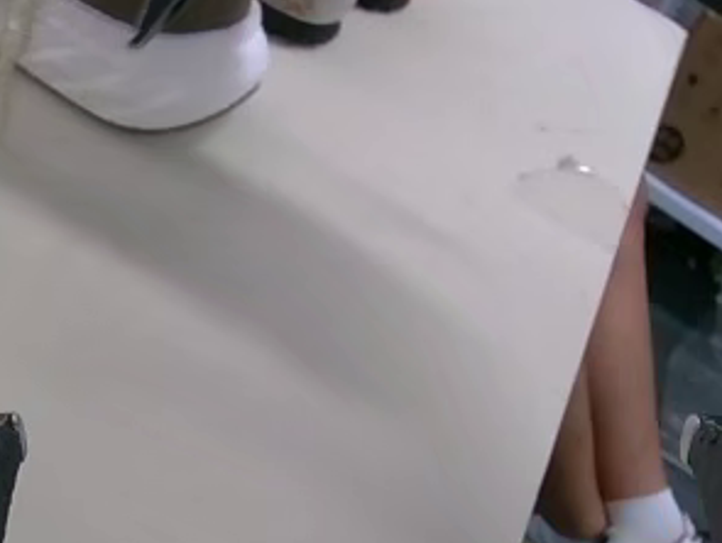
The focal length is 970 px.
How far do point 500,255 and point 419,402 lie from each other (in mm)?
110

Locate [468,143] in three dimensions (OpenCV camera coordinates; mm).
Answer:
(52, -62, 494)

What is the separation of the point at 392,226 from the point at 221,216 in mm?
80

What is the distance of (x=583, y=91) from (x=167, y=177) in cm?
29.8

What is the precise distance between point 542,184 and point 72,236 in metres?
0.249

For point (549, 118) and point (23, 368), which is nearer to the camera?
point (23, 368)

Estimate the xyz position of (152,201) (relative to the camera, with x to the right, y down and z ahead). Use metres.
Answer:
(-0.080, -0.026, 0.370)

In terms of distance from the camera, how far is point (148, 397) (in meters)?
0.302

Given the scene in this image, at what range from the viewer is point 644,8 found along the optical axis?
28.20 inches

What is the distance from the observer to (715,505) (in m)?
0.097

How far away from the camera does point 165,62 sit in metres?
0.376

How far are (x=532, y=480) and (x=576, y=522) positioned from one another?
84.2cm

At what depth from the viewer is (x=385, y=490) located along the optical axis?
1.035ft

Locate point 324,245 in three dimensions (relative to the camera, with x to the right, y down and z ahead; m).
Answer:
(-0.015, -0.010, 0.394)

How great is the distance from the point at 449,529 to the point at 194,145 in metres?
0.191

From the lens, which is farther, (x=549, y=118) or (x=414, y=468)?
(x=549, y=118)

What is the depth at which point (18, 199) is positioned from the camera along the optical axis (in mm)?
341

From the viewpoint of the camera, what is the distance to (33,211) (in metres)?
0.339

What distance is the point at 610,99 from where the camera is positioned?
0.597 metres

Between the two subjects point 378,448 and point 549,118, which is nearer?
point 378,448

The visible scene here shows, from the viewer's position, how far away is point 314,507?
29.8cm
